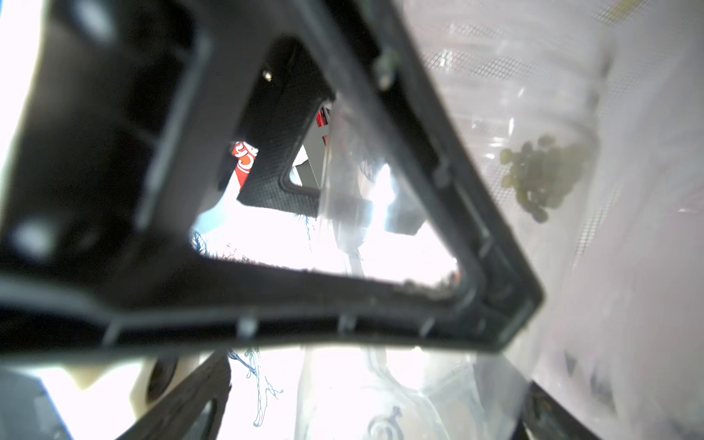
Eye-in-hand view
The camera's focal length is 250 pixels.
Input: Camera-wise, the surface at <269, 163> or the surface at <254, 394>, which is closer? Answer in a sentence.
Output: When the surface at <269, 163> and the surface at <254, 394> are compared by distance to the camera, the closer is the surface at <269, 163>.
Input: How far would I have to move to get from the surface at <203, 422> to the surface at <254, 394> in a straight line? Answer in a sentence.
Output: The surface at <203, 422> and the surface at <254, 394> sit about 67.2 centimetres from each other.
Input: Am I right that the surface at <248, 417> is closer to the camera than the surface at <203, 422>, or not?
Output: No.
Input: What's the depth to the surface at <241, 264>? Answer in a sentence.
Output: The depth at the surface at <241, 264> is 4.0 centimetres.
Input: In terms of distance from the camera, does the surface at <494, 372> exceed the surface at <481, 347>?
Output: Yes.
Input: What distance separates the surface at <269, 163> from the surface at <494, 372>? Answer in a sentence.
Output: The distance of the surface at <269, 163> from the surface at <494, 372> is about 10.5 centimetres.
